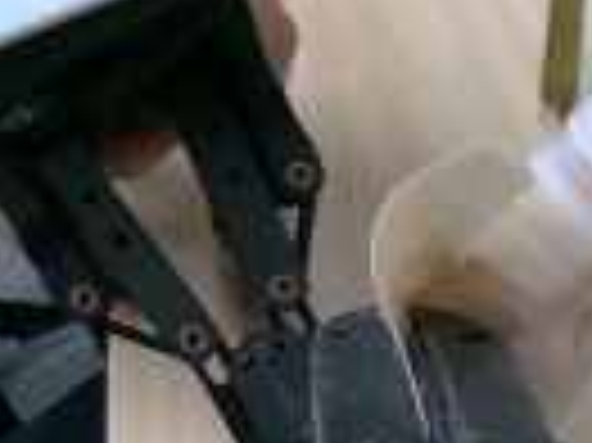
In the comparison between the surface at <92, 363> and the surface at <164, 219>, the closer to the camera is the surface at <164, 219>.
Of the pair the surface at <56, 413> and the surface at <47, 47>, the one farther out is the surface at <56, 413>.
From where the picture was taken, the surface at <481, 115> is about eleven inches away.
